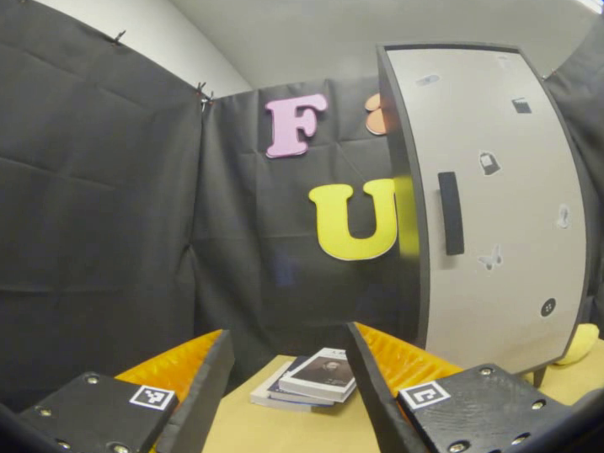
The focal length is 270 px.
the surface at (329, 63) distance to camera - 231.8 cm
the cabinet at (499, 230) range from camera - 39.0 cm
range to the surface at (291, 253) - 106.3 cm
